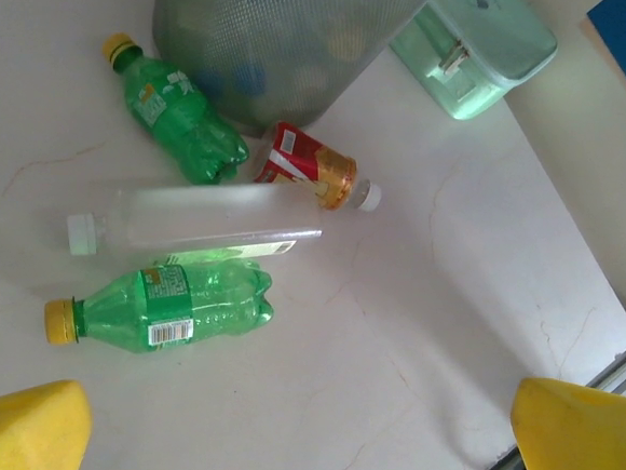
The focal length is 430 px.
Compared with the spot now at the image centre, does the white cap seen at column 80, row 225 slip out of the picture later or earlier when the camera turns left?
later

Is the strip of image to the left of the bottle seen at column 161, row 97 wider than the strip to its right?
no

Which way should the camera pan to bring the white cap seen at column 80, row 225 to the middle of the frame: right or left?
left

